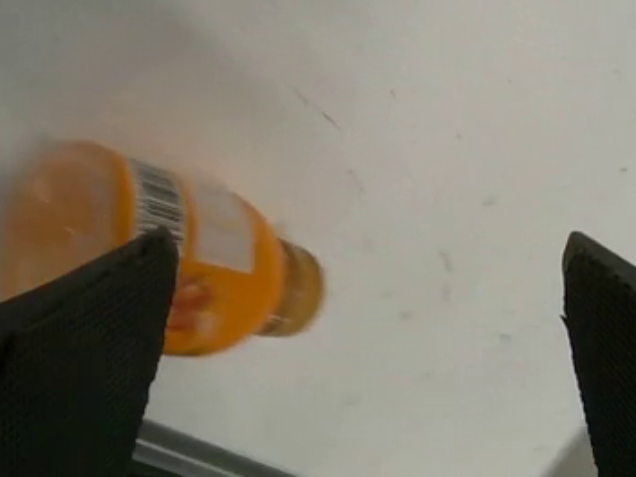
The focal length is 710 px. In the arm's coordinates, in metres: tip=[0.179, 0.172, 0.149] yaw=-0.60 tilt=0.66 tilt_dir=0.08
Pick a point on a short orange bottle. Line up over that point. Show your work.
Short orange bottle: at (84, 199)
Going straight down, the gripper lands at: (175, 55)
Error right in the picture ≈ -0.044 m
Error up in the picture ≈ -0.031 m
Picture right, in the arm's axes = (cos(yaw), sin(yaw)) = (cos(-0.60), sin(-0.60)) = (0.825, -0.565)
Picture up, in the arm's axes = (-sin(yaw), cos(yaw)) = (0.565, 0.825)
Move = error right × picture right + error up × picture up = -0.044 × (0.825, -0.565) + (-0.031) × (0.565, 0.825) = (-0.054, -0.001) m
New position = tip + move = (0.179, 0.172) + (-0.054, -0.001) = (0.125, 0.171) m
Length of the move = √((-0.054)² + (-0.001)²) = 0.054 m
Lined up already (within 0.02 m)? 0.054 ≥ 0.02, so no
